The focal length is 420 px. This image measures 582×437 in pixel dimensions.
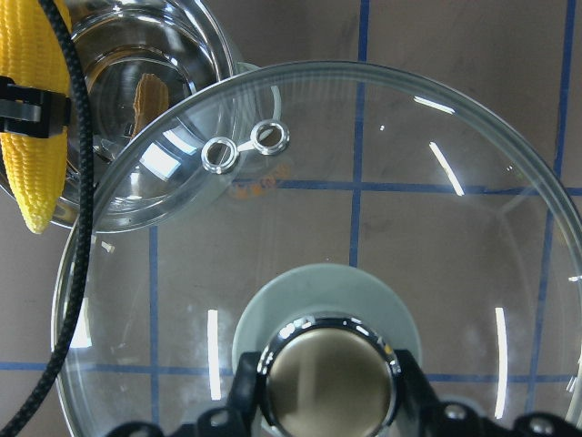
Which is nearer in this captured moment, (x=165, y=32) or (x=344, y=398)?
(x=344, y=398)

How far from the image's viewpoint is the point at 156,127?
7.55 inches

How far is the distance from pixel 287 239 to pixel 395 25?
0.271m

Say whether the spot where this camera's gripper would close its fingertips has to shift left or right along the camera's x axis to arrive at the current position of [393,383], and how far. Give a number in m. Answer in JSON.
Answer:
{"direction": "right", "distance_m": 0.019}

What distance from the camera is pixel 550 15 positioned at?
471 millimetres

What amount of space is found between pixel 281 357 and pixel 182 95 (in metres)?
0.385

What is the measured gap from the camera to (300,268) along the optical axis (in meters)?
0.155

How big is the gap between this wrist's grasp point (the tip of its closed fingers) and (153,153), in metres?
0.127

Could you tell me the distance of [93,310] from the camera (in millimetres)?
239

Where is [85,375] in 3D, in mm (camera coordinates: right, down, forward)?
(-106, 80, 210)

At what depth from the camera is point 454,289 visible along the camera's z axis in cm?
48.9

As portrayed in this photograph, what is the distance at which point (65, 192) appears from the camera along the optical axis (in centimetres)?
40.8

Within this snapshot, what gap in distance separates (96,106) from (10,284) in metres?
0.252

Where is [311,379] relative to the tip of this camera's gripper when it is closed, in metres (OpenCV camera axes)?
(-0.006, -0.010, -0.030)

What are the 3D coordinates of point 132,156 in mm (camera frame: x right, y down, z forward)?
(-77, -28, 197)

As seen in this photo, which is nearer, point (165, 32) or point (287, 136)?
point (287, 136)

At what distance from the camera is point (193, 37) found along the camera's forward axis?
1.378 feet

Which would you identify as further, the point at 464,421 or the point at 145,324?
the point at 145,324

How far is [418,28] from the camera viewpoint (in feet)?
1.555

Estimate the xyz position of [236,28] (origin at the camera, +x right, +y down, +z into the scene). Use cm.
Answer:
(-6.8, -21.2, 47.6)

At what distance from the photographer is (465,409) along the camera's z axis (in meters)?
0.110

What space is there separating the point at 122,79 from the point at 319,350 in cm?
41.9

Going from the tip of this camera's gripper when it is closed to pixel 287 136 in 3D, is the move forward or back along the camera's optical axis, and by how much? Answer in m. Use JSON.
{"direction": "forward", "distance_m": 0.072}

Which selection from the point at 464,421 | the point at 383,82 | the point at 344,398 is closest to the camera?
the point at 464,421

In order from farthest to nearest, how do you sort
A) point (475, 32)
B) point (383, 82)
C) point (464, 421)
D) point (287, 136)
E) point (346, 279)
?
point (475, 32)
point (287, 136)
point (383, 82)
point (346, 279)
point (464, 421)

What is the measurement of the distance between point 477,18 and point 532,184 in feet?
1.197

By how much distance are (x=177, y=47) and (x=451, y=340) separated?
0.451 m
